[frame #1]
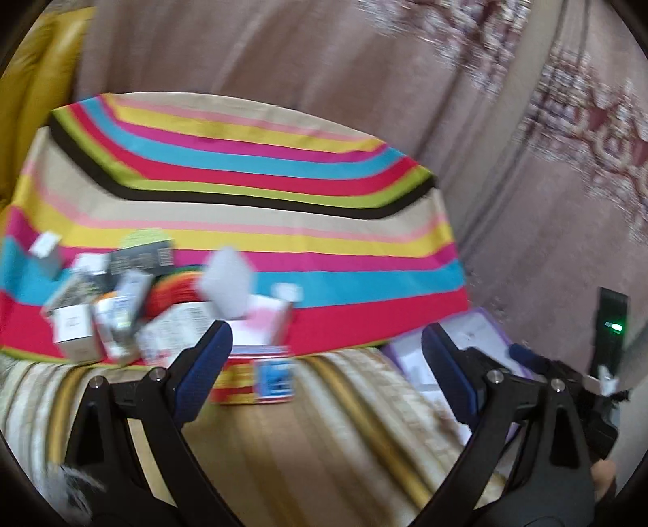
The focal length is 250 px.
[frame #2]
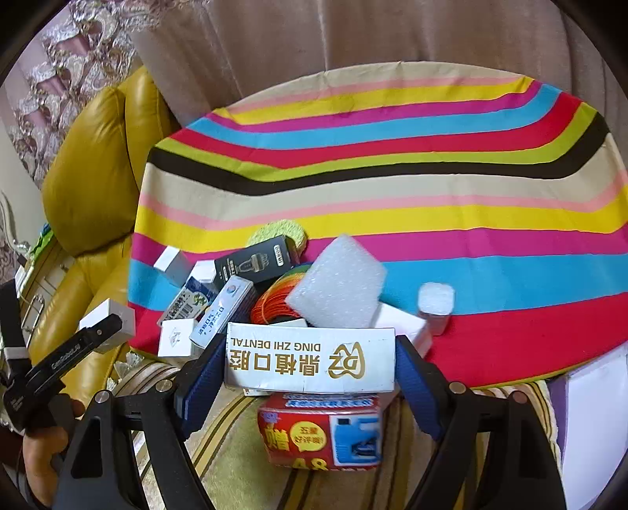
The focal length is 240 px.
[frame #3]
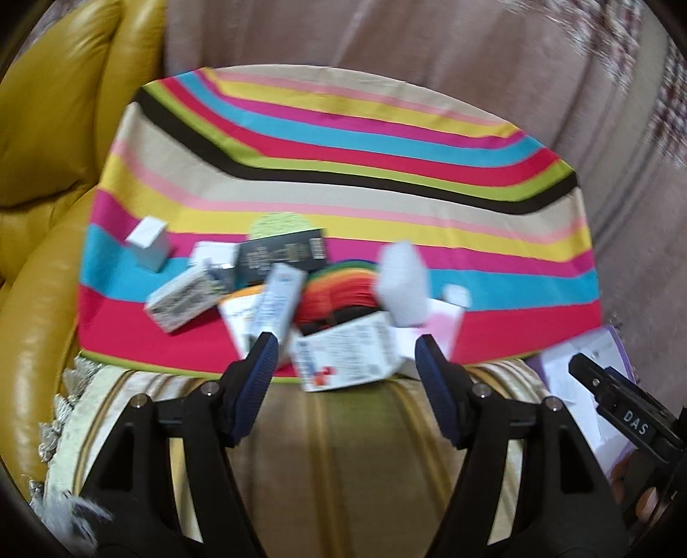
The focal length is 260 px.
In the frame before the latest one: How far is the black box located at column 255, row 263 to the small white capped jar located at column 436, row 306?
6.4 inches.
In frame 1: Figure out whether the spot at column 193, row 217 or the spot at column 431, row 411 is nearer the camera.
The spot at column 431, row 411.
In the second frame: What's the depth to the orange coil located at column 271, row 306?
6.9 inches.
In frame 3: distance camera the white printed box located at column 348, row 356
6.4 inches.
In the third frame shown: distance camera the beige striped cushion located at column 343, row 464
4.6 inches.
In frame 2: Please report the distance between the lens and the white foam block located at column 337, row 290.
5.6 inches.
